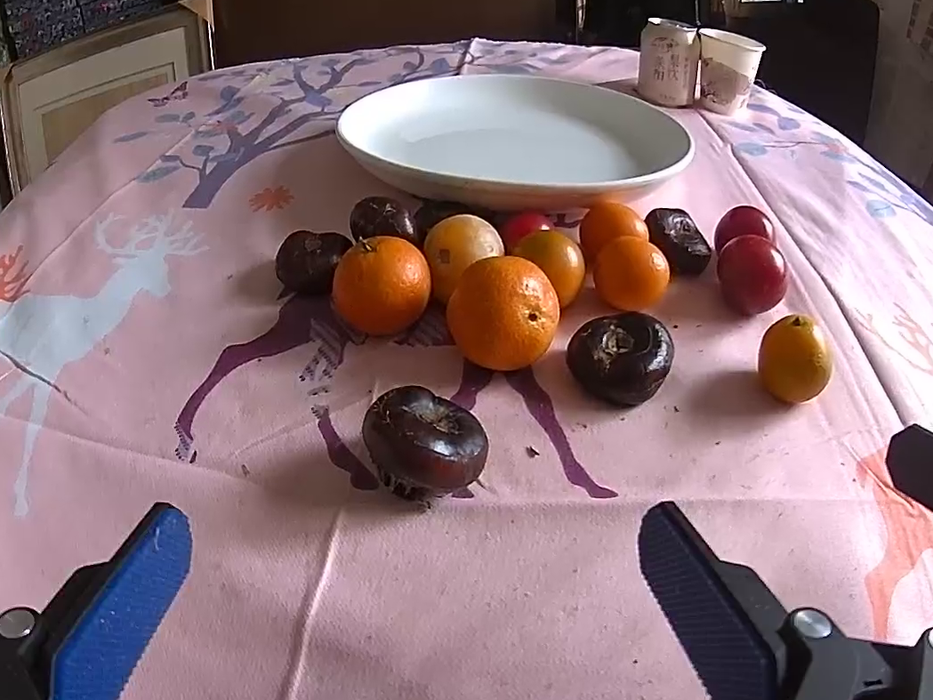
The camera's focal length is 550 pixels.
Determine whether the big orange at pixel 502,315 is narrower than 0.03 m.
No
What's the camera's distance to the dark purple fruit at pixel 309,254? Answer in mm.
About 274 mm
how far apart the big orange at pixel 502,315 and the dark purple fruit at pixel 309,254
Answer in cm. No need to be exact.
About 12 cm
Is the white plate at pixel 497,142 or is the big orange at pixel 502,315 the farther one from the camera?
The white plate
